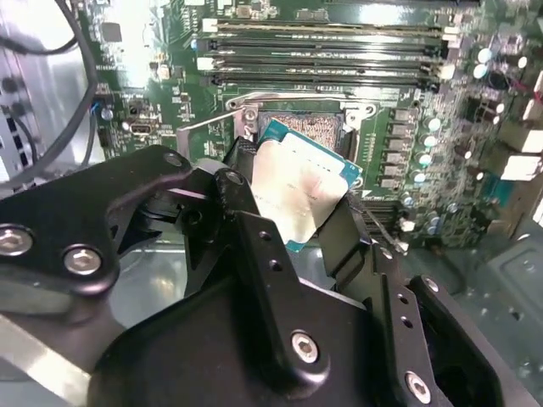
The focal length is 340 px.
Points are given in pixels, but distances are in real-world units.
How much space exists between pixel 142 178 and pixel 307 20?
16.4 cm

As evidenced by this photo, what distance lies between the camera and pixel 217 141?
0.800 ft

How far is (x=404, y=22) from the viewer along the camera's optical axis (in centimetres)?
20.6

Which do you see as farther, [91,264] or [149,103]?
[149,103]

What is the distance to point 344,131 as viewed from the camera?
9.35 inches

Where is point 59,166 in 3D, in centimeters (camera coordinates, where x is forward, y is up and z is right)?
(26.7, 2.8, -16.9)

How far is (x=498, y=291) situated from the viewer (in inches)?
8.96

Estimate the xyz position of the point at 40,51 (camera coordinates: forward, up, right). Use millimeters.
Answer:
(222, 100, -154)

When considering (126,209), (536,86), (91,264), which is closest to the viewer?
(91,264)

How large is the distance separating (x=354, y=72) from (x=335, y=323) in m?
0.182

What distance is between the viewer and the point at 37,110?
0.245 m

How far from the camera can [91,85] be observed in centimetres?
20.6

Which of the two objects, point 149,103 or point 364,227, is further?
point 149,103

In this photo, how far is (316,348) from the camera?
0.066m

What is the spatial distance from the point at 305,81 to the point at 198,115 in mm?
77

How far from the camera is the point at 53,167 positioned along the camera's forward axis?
0.267m

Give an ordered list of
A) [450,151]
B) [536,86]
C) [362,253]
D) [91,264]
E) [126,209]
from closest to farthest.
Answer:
[91,264] → [126,209] → [362,253] → [536,86] → [450,151]

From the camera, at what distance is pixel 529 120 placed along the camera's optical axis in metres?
0.220

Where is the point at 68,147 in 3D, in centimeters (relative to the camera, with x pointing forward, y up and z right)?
(25.9, 4.2, -15.7)

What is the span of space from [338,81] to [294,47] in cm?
3.7

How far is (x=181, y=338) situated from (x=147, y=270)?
0.216 metres

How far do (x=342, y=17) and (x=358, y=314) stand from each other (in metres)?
0.184
